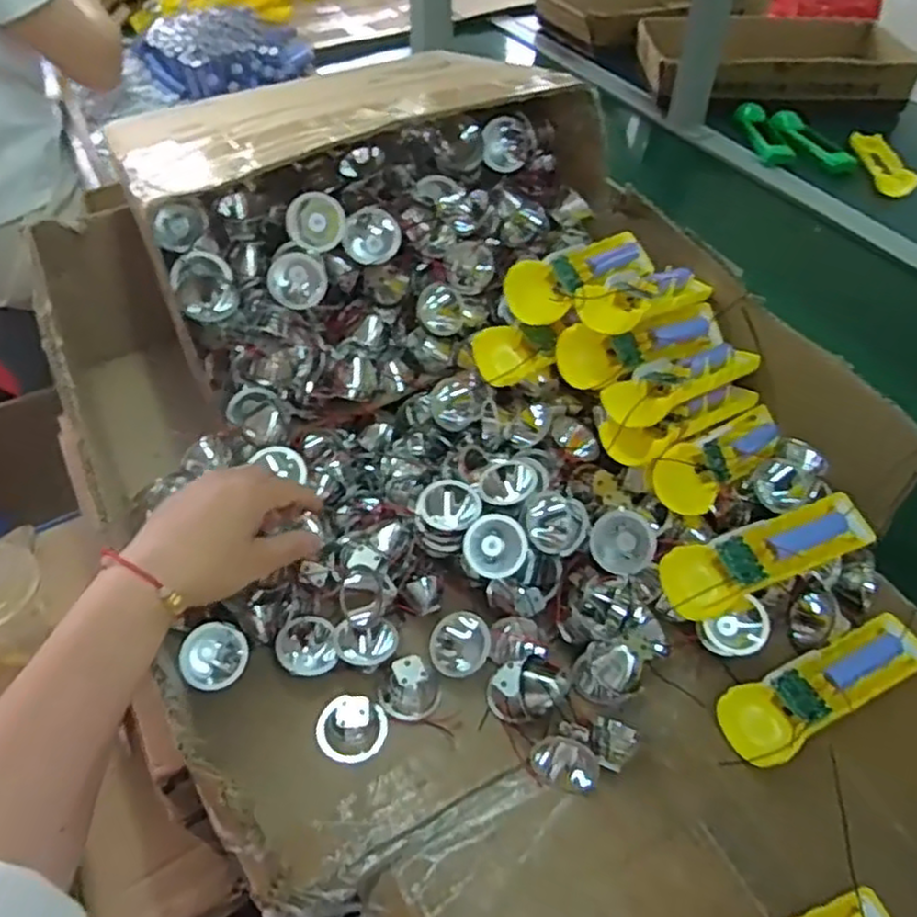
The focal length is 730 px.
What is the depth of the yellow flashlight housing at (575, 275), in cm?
60.6
